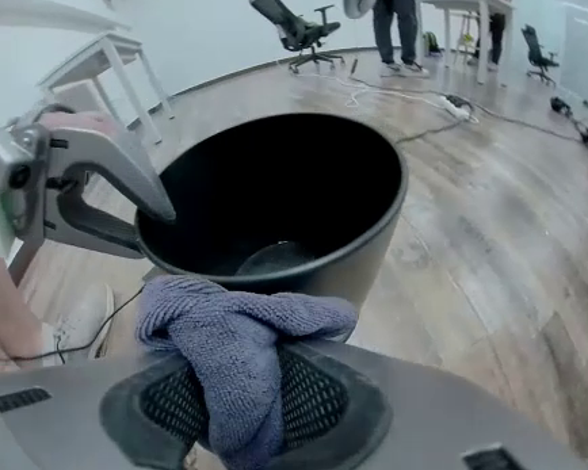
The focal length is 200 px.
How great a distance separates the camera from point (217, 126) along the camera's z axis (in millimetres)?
1050

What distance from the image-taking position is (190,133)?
3.522 feet

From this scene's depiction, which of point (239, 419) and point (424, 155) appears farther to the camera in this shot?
point (424, 155)

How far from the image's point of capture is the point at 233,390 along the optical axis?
2.72 inches

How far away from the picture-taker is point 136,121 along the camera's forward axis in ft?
5.70

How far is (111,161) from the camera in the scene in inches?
4.03

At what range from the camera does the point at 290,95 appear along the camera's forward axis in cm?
126.7

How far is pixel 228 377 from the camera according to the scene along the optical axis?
2.74 inches

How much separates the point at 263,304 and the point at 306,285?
0.082ft

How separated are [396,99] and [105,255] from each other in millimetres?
1487

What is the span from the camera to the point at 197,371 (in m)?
0.07

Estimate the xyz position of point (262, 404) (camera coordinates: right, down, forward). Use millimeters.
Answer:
(-10, 74, 74)

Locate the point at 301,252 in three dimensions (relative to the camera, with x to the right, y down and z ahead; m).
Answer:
(0.010, 0.023, 0.270)

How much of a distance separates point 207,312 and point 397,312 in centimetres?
32.4

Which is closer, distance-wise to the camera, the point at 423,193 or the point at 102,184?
the point at 423,193

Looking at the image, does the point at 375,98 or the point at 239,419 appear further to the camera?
the point at 375,98

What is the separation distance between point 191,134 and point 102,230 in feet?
3.88

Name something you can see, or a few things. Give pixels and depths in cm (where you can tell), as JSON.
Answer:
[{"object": "black office chair", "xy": [290, 18]}, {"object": "crumpled blue-grey terry cloth", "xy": [243, 343], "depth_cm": 7.6}, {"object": "white desk", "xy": [454, 4]}]
